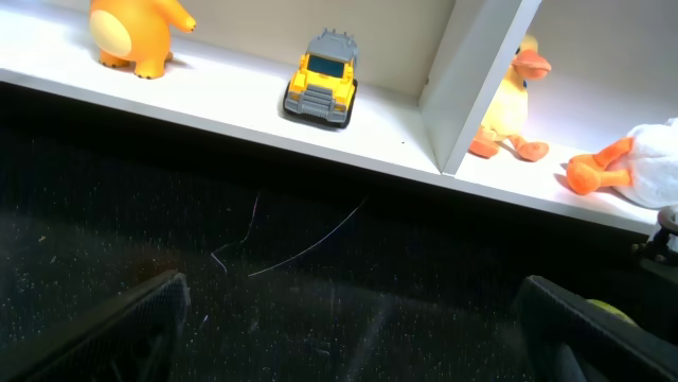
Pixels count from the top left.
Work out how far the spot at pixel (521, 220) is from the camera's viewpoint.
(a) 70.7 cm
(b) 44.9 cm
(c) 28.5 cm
(b) 44.9 cm
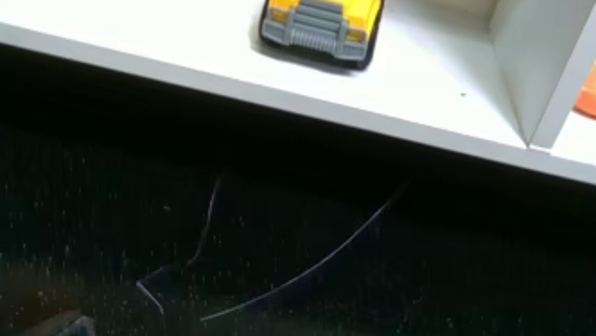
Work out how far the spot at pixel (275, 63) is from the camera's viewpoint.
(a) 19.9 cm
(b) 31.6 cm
(b) 31.6 cm
